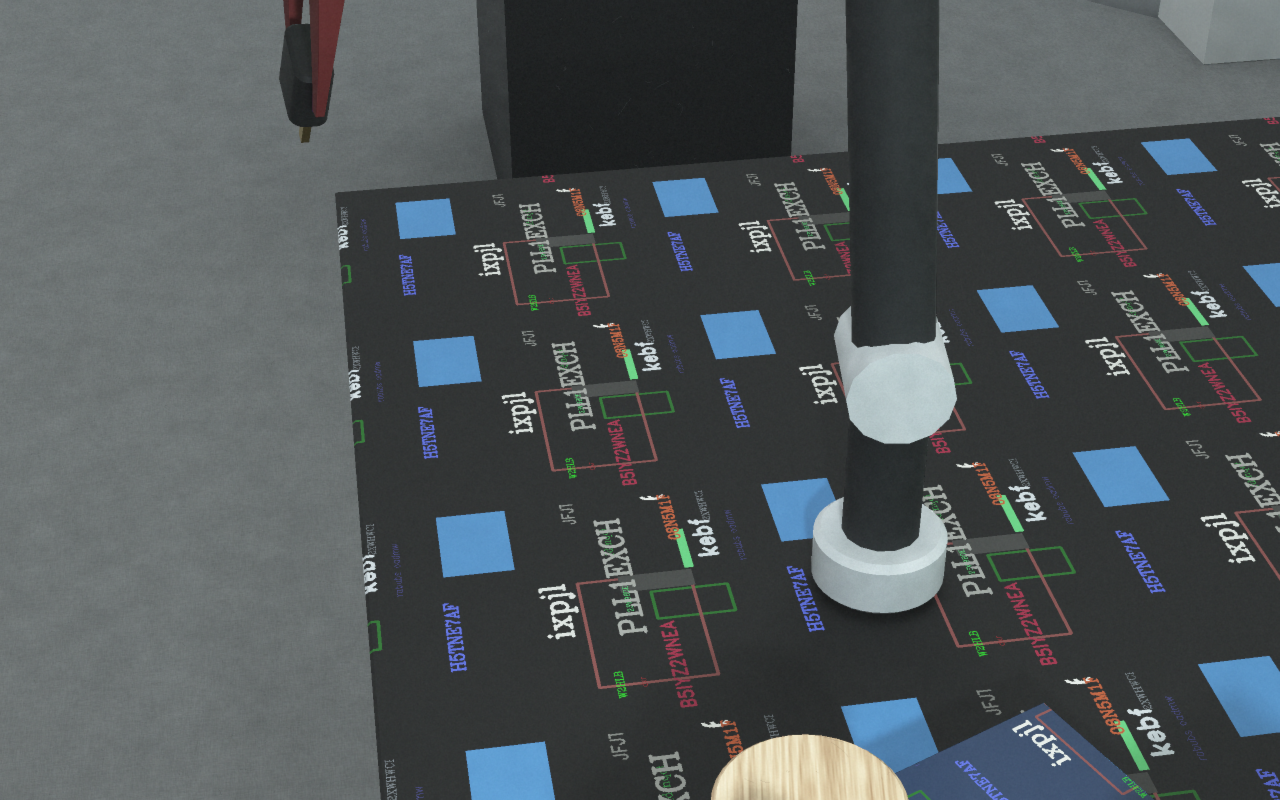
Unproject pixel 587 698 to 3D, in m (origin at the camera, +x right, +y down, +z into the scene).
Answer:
(-0.028, 0.158, 1.043)

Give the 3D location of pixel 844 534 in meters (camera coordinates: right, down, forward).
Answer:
(0.115, 0.075, 1.102)

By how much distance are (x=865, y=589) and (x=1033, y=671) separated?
101mm

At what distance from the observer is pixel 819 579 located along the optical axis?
1109mm

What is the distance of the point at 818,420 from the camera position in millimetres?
1255

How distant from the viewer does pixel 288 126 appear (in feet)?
11.999

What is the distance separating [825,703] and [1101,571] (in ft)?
0.654

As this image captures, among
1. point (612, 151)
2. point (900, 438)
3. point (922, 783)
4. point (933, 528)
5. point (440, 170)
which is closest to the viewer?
point (922, 783)

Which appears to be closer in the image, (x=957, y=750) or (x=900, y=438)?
(x=957, y=750)

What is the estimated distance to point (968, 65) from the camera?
3867 mm

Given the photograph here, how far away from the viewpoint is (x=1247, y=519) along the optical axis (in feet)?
3.834

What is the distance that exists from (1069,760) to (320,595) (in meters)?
1.740

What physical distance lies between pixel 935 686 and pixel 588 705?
186 mm

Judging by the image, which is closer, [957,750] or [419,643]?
[957,750]

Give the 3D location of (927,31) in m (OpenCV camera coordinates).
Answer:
(0.135, -0.173, 0.920)

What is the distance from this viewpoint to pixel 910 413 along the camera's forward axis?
102.6cm

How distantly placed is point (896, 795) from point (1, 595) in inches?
78.59

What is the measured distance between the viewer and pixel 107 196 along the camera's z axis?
135.22 inches

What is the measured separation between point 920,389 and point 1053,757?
8.10 inches

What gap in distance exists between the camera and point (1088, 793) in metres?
0.895

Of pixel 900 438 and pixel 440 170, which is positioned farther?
pixel 440 170

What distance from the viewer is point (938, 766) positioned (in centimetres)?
91.0

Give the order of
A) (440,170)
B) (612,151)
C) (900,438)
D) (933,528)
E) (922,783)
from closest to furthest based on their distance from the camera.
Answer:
(922,783), (900,438), (933,528), (612,151), (440,170)
